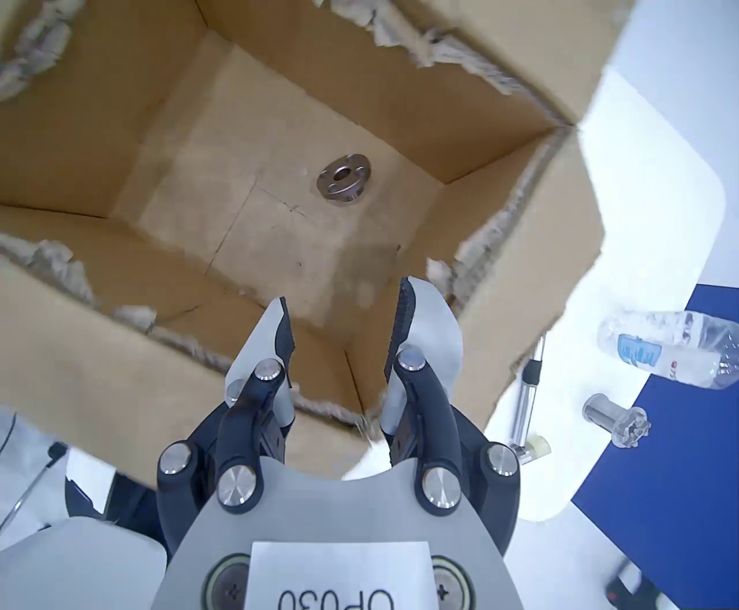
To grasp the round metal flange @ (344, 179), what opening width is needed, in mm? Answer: 62
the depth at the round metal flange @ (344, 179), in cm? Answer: 28.2
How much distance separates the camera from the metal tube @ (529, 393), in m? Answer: 0.369
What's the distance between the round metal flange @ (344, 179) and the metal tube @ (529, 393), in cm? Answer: 36.8
